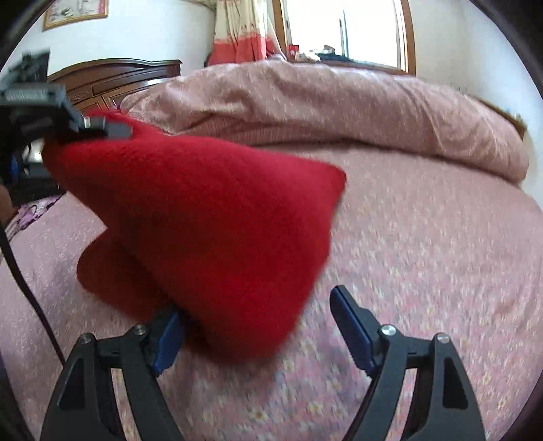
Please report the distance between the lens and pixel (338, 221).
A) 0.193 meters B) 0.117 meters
A
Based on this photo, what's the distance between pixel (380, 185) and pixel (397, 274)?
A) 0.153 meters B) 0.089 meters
A
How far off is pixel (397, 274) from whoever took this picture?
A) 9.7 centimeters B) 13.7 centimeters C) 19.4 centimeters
B
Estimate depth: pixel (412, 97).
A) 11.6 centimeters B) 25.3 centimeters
B
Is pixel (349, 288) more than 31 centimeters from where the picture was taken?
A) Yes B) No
B
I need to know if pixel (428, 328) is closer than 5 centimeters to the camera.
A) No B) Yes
A
